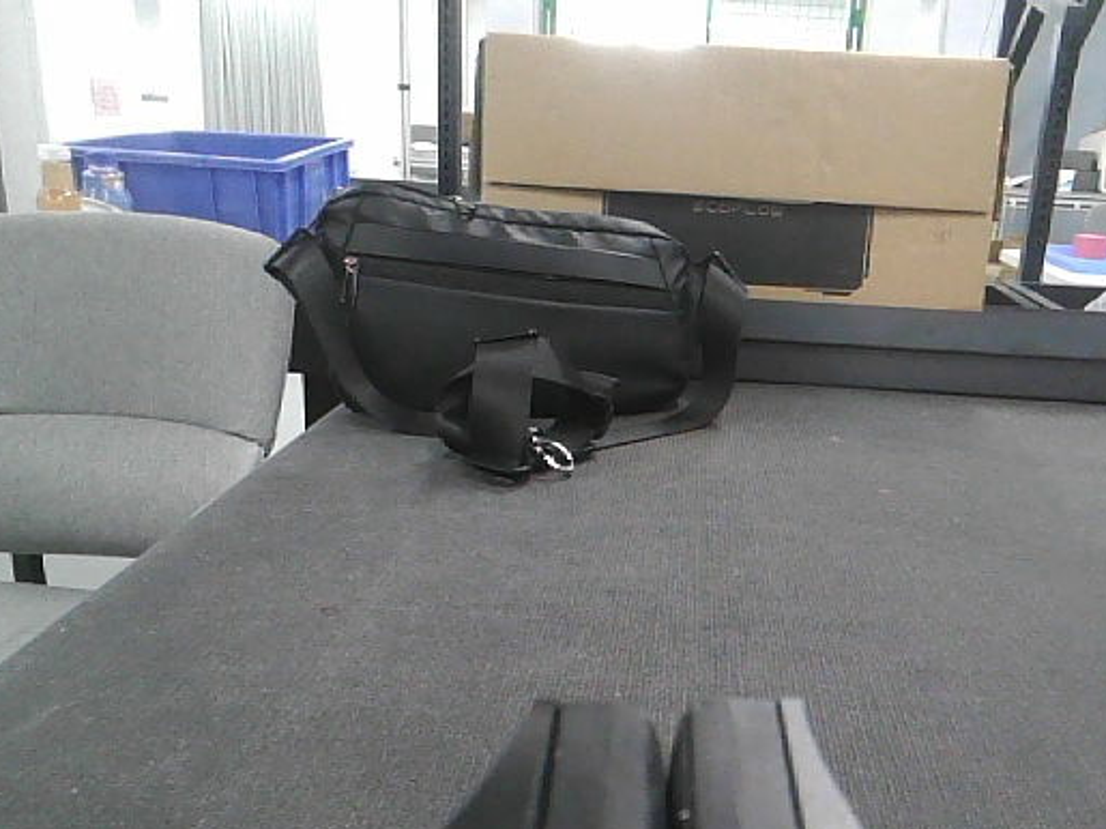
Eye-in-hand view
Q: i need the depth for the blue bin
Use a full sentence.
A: The picture puts the blue bin at a depth of 1.425 m.
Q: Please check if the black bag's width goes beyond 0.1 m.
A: yes
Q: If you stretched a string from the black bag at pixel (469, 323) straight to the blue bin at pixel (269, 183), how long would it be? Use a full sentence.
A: The black bag at pixel (469, 323) and the blue bin at pixel (269, 183) sit about 0.797 m from each other.
